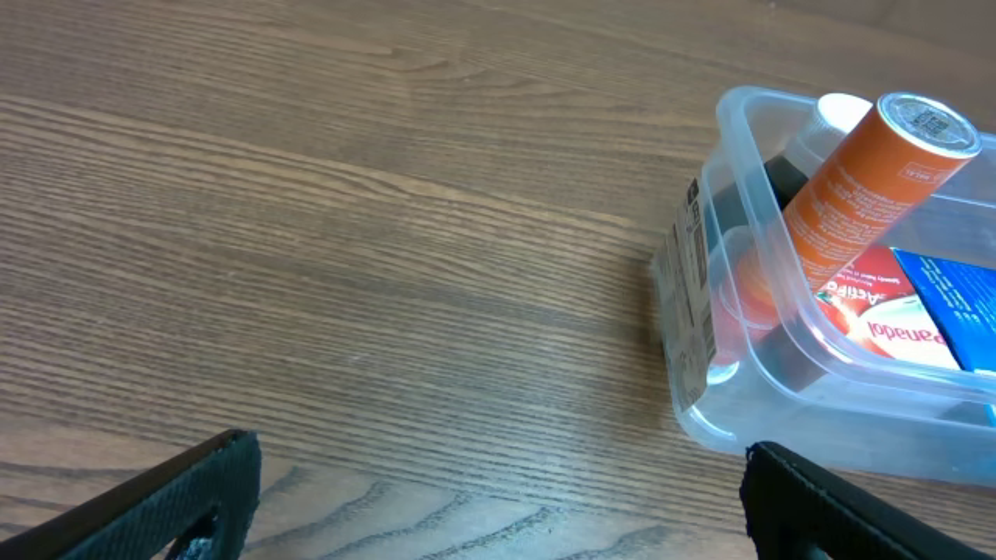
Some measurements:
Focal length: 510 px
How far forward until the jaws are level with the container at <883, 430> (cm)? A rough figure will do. 8 centimeters.
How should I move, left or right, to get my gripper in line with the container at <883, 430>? Right.
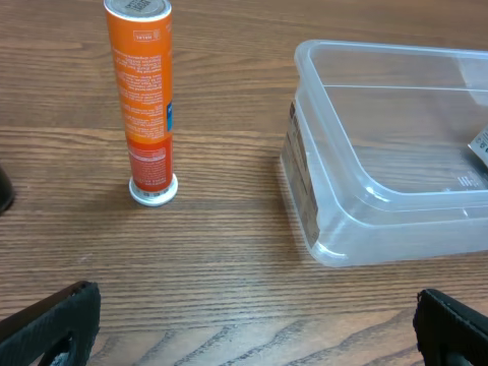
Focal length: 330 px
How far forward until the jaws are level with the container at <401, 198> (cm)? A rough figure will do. 7 centimeters.
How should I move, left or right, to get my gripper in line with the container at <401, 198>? Right.
